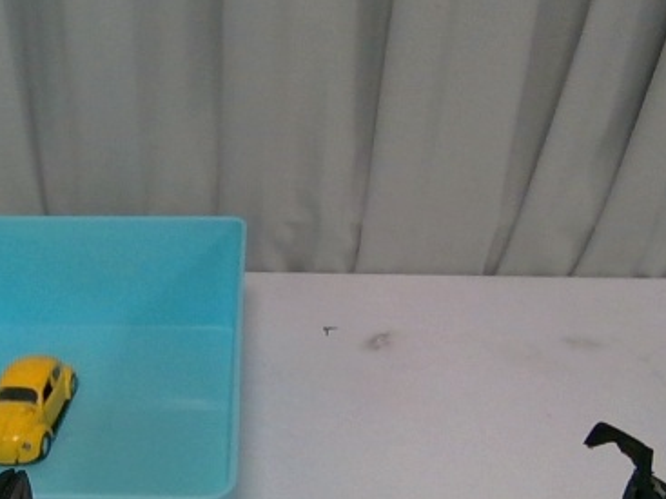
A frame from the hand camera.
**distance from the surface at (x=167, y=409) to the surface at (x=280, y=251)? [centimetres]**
21.2 centimetres

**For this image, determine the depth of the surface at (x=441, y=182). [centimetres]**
65.2 centimetres

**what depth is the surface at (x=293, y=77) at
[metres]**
0.602 metres

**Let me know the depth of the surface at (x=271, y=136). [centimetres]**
62.2 centimetres

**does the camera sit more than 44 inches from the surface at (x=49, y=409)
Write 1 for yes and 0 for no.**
0

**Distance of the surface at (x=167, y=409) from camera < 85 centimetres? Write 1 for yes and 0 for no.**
1

